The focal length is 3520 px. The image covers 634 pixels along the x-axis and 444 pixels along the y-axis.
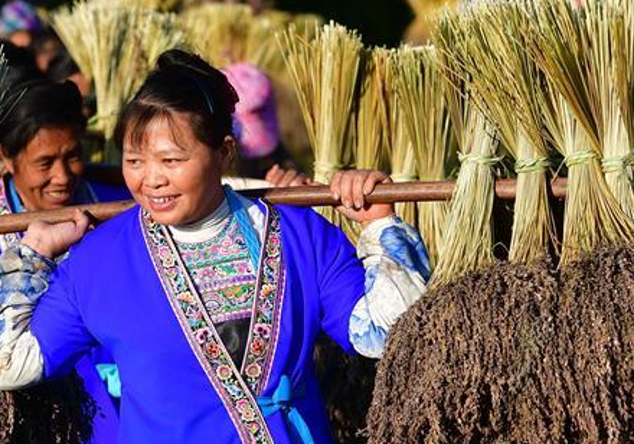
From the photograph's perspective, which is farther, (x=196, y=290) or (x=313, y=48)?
(x=313, y=48)

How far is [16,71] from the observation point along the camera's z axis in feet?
23.3

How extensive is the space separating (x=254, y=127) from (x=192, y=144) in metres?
4.02

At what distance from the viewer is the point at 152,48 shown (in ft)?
32.3

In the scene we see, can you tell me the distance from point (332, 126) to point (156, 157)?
1980 mm

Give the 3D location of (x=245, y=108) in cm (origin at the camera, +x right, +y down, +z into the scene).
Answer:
(-19, -31, 959)

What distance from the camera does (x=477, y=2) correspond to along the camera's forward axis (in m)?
5.69

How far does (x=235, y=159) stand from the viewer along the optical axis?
9.09 metres

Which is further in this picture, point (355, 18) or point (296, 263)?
point (355, 18)

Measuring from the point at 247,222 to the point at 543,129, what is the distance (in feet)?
1.67

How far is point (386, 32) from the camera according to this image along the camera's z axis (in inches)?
1312

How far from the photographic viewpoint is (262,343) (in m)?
5.48

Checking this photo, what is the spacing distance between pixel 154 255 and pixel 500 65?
631mm

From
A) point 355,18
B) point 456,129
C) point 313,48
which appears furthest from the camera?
point 355,18

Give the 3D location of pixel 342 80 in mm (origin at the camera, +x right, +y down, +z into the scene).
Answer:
(53, -298, 7390)

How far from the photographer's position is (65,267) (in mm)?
5731

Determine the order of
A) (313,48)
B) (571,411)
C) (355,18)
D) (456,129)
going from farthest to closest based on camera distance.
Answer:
(355,18)
(313,48)
(456,129)
(571,411)

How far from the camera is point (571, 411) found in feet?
17.0

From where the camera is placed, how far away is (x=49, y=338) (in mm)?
5624

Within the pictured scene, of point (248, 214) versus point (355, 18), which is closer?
point (248, 214)

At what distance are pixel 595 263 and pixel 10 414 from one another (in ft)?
3.47

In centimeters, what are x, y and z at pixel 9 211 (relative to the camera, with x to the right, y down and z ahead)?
(-63, -2, 719)

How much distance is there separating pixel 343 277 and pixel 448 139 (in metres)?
1.44
